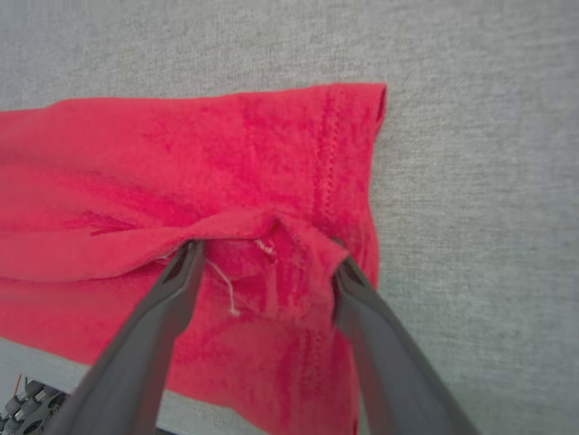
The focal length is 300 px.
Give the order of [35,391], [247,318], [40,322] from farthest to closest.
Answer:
[35,391]
[40,322]
[247,318]

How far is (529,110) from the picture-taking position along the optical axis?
9.6 centimetres

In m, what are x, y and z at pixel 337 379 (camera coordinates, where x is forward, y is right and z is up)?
(0.106, 0.017, -0.057)

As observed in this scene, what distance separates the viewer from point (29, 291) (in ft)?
0.480

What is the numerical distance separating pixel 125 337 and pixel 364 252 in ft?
0.246

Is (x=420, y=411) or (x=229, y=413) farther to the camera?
(x=229, y=413)

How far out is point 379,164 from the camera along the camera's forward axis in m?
0.106

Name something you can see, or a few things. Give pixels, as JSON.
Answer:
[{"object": "short loose white thread", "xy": [234, 312]}]

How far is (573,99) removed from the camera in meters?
0.094

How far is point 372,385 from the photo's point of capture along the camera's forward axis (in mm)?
68

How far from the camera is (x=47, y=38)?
15.4cm

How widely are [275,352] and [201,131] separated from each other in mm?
90

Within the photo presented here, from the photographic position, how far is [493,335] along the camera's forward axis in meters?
0.097

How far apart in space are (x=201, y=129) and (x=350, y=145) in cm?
5.7

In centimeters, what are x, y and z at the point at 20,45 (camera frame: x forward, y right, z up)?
(16.1, -16.9, 10.9)

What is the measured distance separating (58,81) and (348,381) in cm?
20.4

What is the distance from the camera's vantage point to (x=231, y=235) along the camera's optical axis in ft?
0.334

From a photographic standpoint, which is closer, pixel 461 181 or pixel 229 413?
pixel 461 181
